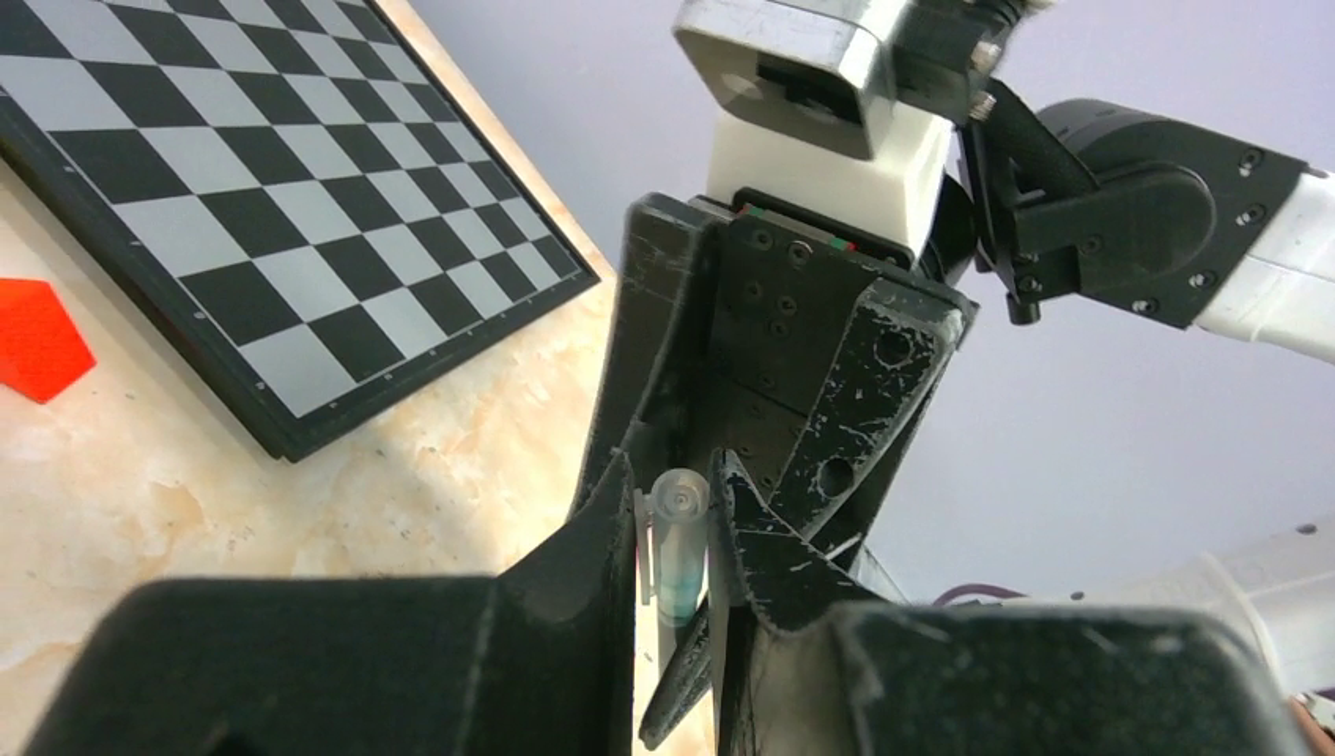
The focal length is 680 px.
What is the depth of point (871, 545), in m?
0.71
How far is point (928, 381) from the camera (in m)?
0.15
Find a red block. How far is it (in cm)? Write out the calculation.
Location: (48, 361)
Edge pixels: (48, 284), (48, 400)
Apparent span = 400 - 284 = 116 px
Real span ≈ 3.9 cm
Depth = focal length · real span / apparent span = 680 · 3.9 / 116 = 22.9 cm
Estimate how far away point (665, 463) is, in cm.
19.7
